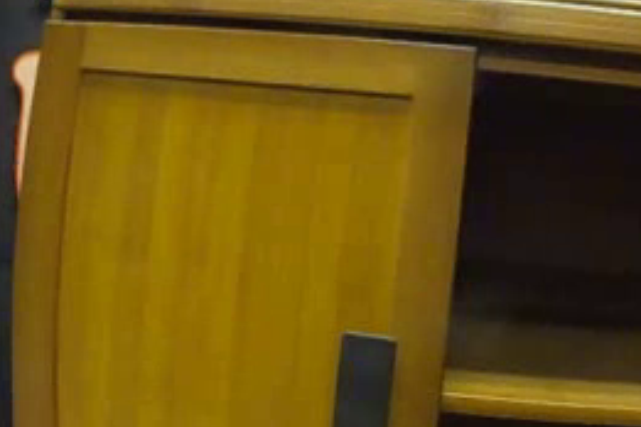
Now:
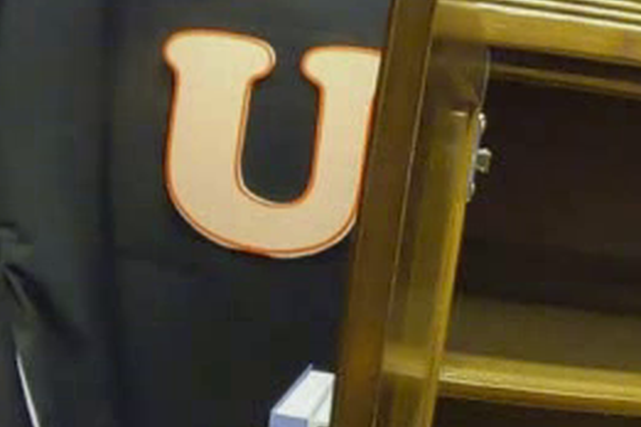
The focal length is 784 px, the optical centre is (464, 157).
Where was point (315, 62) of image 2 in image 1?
hidden
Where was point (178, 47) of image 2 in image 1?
[23, 67]
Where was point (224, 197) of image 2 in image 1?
hidden
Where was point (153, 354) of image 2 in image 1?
hidden
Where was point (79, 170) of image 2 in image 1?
out of view
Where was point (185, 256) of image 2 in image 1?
hidden
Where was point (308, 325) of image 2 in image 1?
hidden
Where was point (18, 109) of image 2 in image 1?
out of view
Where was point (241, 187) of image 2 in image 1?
hidden
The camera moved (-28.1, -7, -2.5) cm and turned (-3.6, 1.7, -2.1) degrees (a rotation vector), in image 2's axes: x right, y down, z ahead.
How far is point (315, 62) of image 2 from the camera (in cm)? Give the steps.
In image 1: hidden, so can't triangulate
Depth ≈ 102.5 cm
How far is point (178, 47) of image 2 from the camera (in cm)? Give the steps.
In image 1: (23, 67)
Lens distortion: too large to triangulate
Depth ≈ 103.5 cm
